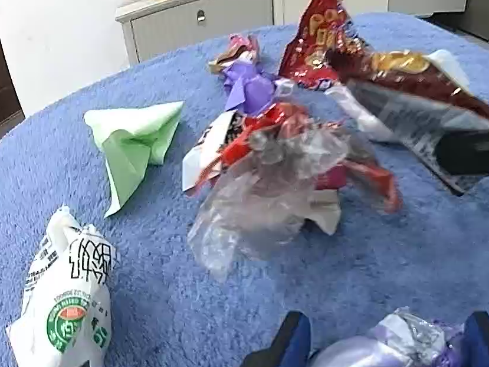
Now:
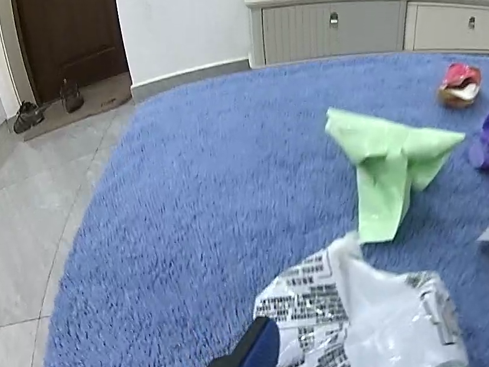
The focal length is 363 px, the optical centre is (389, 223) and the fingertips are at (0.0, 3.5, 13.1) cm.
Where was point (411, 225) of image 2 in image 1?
[149, 194]
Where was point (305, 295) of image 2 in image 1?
[46, 264]
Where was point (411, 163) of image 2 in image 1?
[139, 139]
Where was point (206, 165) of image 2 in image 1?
[29, 182]
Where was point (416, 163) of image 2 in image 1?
[150, 139]
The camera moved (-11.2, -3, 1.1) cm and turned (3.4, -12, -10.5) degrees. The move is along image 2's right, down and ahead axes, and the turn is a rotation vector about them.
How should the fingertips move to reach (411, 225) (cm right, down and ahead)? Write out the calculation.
Same point in image 1: (149, 194)
Lens distortion: too large to triangulate
Depth ≈ 20.1 cm
Right of the camera = (x - centre x) * depth / focal length = (411 - 389) * 20.1 / 363 = 1.2 cm
Down from the camera = (y - centre y) * depth / focal length = (225 - 223) * 20.1 / 363 = 0.1 cm
From the fingertips = (right, down, depth) - fingertips = (1.2, 0.1, 20.1) - (0.0, 3.5, 13.1) = (1.2, -3.4, 7.0) cm
Between the fingers? no
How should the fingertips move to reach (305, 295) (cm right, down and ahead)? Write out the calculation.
Same point in image 1: (46, 264)
Lens distortion: too large to triangulate
Depth ≈ 14.4 cm
Right of the camera = (x - centre x) * depth / focal length = (305 - 389) * 14.4 / 363 = -3.3 cm
Down from the camera = (y - centre y) * depth / focal length = (295 - 223) * 14.4 / 363 = 2.9 cm
From the fingertips = (right, down, depth) - fingertips = (-3.3, 2.9, 14.4) - (0.0, 3.5, 13.1) = (-3.3, -0.6, 1.3) cm
Between the fingers? maybe
